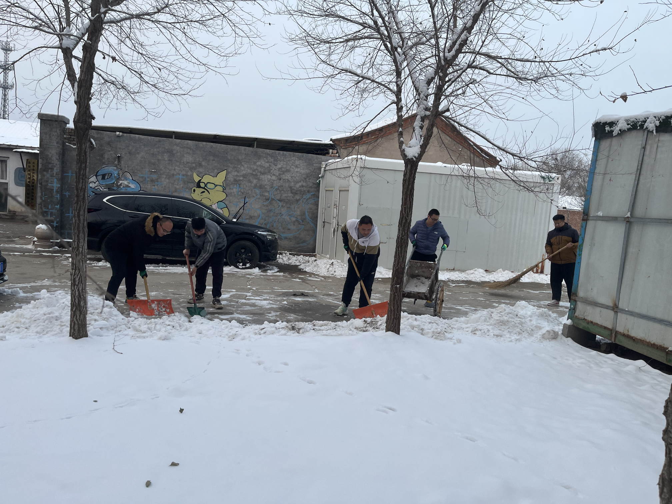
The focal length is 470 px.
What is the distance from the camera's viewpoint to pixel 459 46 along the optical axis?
15.0ft

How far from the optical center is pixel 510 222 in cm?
1315

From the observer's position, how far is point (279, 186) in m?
15.2

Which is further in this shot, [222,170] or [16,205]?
[16,205]

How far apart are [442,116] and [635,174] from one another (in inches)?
93.8

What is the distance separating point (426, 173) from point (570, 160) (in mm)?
7151

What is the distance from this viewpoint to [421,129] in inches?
193

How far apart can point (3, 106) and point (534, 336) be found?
7.38 m

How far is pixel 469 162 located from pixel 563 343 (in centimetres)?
263

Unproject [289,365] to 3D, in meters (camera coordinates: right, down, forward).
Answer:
(-0.42, 1.02, 4.23)

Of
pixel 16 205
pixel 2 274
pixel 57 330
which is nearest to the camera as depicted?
pixel 57 330

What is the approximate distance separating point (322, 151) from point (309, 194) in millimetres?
2738

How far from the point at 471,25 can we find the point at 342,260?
8457mm

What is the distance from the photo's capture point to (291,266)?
13.0 meters

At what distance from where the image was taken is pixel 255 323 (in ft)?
21.2

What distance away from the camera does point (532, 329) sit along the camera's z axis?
6.54 meters

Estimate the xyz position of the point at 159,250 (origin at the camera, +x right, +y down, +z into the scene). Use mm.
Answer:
(-3957, -26, 10500)

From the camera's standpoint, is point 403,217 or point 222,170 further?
point 222,170

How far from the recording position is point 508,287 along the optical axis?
37.8 ft

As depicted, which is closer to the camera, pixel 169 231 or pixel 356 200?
pixel 169 231

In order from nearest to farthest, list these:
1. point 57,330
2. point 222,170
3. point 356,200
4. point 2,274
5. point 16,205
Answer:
point 57,330 → point 2,274 → point 356,200 → point 222,170 → point 16,205

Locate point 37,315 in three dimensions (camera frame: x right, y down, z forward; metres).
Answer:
(-3.09, 0.66, 4.84)

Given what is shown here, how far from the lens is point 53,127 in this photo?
43.4ft
